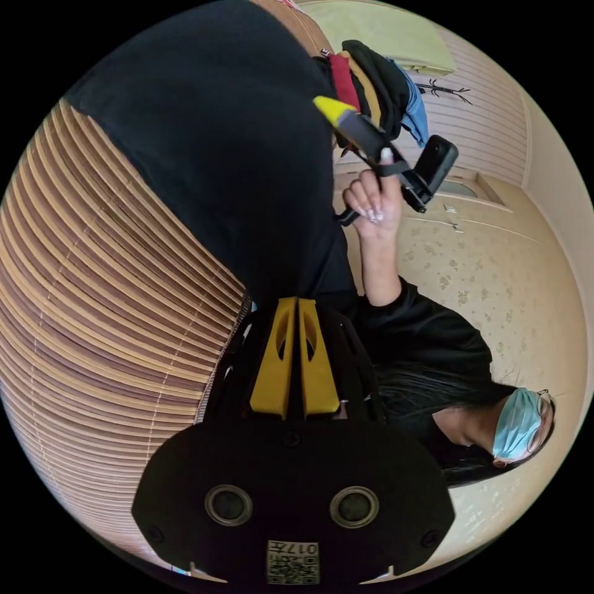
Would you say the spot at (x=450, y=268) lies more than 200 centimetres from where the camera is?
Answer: Nope
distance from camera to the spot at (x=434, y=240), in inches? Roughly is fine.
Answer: 39 inches
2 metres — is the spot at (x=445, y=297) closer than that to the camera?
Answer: Yep
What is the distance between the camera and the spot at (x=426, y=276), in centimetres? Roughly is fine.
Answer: 91 centimetres
